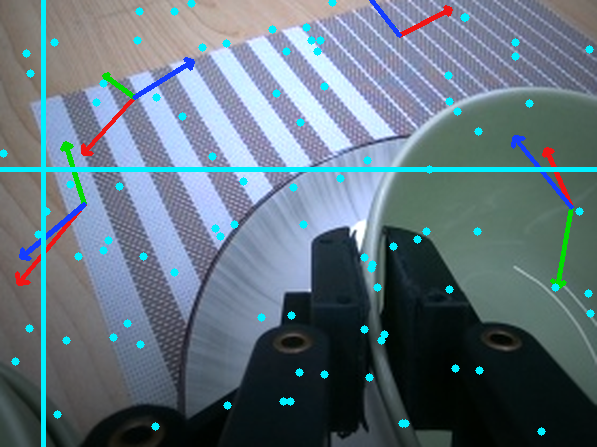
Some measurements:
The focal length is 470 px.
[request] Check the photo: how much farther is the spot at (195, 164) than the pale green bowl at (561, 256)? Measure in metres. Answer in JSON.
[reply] {"result_m": 0.065}
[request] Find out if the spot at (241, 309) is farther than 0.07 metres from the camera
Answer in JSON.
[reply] {"result": true}
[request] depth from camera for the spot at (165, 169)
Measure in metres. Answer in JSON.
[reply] {"result_m": 0.216}
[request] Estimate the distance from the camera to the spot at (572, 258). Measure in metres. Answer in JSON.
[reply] {"result_m": 0.150}
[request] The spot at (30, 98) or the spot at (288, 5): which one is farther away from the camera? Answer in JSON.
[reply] {"result": "spot at (288, 5)"}
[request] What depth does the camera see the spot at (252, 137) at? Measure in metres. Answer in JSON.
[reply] {"result_m": 0.226}
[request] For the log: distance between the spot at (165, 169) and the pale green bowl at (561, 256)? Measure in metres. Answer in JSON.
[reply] {"result_m": 0.167}
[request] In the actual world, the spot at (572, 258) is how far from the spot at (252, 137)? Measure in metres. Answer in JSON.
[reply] {"result_m": 0.148}
